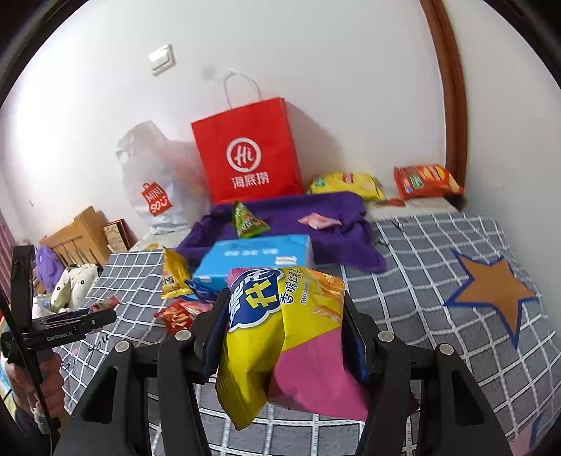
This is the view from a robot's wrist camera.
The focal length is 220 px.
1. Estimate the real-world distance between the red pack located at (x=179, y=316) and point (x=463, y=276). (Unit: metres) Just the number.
0.407
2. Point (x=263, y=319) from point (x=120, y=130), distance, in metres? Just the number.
0.851
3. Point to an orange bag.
(x=424, y=180)
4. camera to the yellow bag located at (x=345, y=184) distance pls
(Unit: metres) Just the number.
0.504
